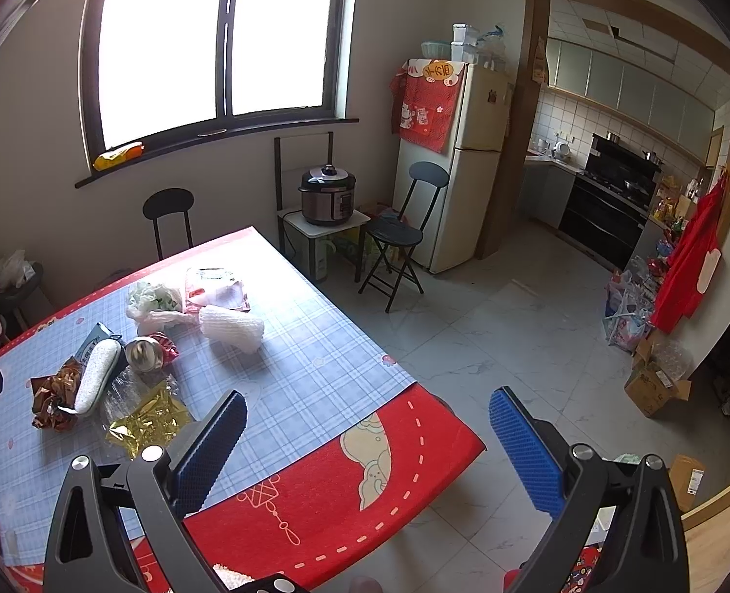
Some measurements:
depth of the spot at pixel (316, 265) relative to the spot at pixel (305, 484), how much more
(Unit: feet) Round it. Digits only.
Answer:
5
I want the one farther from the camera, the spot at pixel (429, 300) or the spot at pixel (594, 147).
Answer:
spot at pixel (594, 147)
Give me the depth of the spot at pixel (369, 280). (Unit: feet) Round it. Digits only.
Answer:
6
